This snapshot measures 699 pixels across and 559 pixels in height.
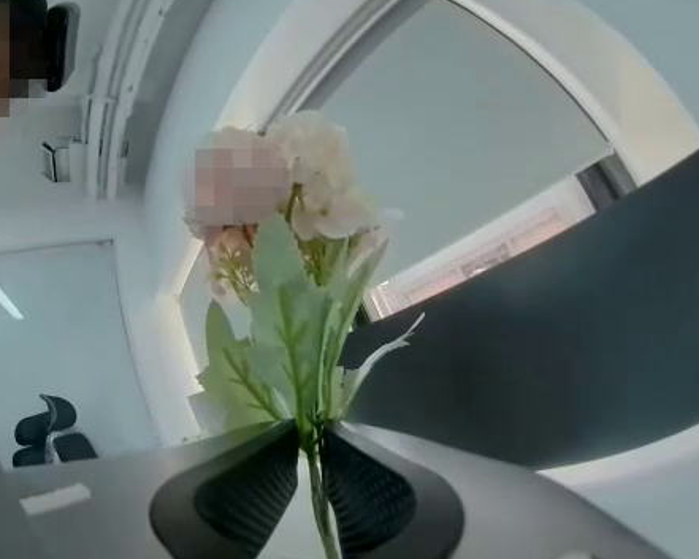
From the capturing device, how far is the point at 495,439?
21.4 centimetres

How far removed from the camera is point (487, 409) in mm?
220

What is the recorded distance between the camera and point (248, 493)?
5.6 centimetres

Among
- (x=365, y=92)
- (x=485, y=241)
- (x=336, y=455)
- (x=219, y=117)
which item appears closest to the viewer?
(x=336, y=455)

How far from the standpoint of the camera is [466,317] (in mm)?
230

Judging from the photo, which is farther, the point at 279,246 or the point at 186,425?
the point at 186,425

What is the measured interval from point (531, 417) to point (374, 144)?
0.602 metres

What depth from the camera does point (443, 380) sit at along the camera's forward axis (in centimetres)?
24.9

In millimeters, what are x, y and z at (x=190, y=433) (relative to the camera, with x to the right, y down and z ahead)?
(-1046, 1021, 1196)

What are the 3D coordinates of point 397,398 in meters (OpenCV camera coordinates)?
(0.064, 0.152, 0.286)

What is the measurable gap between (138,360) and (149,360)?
2.99 inches

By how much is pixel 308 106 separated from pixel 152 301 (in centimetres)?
164.0

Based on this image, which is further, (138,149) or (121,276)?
(138,149)

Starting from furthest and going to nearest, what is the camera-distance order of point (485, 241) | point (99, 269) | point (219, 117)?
1. point (99, 269)
2. point (219, 117)
3. point (485, 241)

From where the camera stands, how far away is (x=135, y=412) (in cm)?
103.0

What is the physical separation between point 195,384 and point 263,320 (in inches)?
70.46

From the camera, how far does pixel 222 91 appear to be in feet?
1.973

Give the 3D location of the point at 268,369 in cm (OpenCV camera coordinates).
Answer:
(-3.3, 3.7, 8.9)

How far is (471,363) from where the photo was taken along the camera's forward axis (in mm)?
230

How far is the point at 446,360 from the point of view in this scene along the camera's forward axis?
245mm

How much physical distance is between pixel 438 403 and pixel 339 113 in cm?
70.8

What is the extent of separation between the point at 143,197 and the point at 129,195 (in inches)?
5.10

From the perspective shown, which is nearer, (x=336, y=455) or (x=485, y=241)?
(x=336, y=455)
